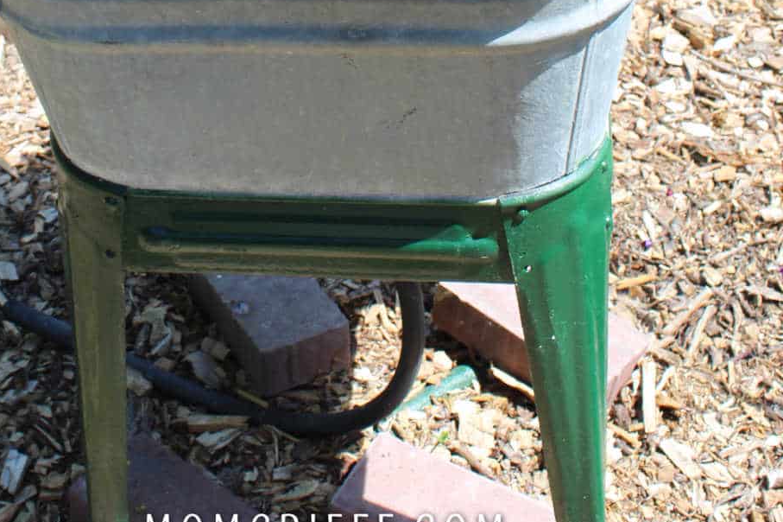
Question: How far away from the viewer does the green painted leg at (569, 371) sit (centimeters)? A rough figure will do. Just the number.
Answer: 175

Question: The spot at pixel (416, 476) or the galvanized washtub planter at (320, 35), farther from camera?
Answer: spot at pixel (416, 476)

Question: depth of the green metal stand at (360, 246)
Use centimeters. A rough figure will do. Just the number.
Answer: 170

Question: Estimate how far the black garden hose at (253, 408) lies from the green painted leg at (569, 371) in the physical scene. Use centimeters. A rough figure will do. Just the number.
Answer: 50

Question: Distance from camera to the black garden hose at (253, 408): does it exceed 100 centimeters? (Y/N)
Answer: Y.

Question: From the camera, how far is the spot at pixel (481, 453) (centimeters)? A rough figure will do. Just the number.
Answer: 211

